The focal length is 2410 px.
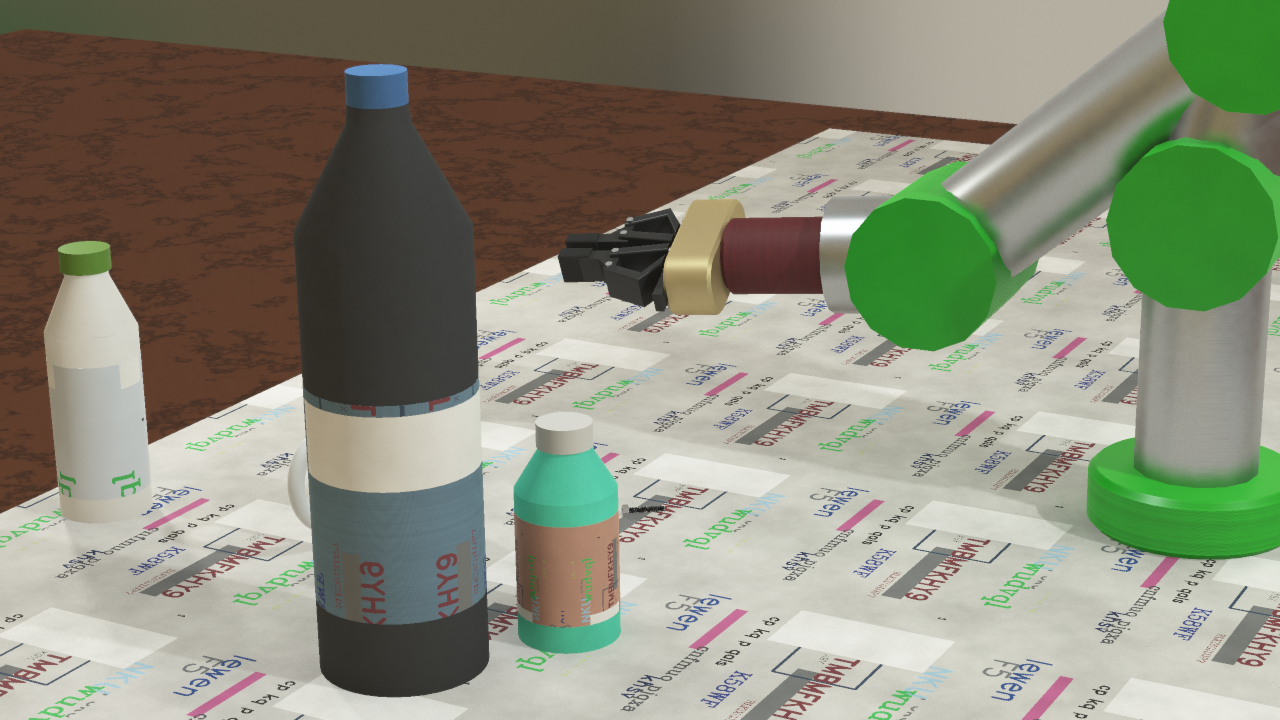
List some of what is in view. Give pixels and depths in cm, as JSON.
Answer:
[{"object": "bolt", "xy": [644, 509], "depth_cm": 144.5}]

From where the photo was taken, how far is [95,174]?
18.186 ft

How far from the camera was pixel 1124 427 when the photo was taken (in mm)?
1582

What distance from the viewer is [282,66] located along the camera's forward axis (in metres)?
6.760

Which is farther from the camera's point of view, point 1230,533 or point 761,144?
point 761,144

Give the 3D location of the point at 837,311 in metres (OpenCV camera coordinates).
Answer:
(0.122, -0.030, 1.486)

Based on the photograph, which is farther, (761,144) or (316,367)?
(761,144)

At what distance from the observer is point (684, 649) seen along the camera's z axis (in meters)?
1.264

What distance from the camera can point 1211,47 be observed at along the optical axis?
1287 mm

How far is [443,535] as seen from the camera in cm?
119.7

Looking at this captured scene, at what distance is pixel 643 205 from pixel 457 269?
403.4cm

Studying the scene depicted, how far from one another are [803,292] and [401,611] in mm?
402

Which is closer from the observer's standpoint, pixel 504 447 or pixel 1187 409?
pixel 1187 409

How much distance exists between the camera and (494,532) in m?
1.424

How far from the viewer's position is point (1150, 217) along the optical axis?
4.357 ft

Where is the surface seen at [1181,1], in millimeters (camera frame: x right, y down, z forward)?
(289, -191, 1287)

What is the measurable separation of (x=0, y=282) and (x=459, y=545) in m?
3.676

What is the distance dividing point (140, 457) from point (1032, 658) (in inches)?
21.74
